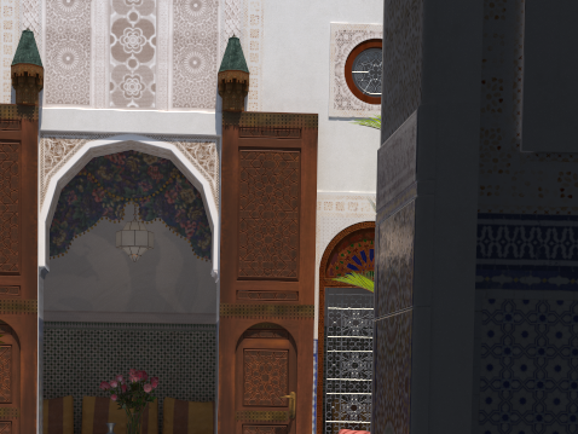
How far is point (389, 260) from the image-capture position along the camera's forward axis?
1.75 metres

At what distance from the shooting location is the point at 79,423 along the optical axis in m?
8.44

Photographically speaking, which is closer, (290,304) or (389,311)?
(389,311)

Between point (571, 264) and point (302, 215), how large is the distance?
4.63 m

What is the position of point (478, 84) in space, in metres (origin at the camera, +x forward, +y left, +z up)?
(1.63, -0.27, 0.18)

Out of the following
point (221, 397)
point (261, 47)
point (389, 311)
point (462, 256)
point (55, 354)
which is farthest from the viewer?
point (55, 354)

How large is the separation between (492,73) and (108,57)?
4908mm

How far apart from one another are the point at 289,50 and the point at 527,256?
4.96 meters

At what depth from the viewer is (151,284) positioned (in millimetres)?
8701

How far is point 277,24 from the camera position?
22.1ft

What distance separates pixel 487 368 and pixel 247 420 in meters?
4.57

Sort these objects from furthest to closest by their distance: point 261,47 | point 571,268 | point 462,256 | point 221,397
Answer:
point 261,47 → point 221,397 → point 571,268 → point 462,256

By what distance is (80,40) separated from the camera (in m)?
6.58

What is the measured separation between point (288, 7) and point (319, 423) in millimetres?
2494

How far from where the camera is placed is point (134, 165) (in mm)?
6780

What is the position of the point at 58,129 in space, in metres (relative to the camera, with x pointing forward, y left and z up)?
(6.46, 1.37, 0.51)

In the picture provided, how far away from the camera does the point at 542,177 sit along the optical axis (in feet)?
6.30

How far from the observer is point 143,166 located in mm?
6780

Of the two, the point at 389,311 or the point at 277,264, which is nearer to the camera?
the point at 389,311

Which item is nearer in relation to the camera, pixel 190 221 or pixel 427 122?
pixel 427 122

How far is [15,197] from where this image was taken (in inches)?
249

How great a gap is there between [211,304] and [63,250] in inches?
89.9

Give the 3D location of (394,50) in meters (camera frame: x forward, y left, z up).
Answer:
(1.83, -0.17, 0.26)
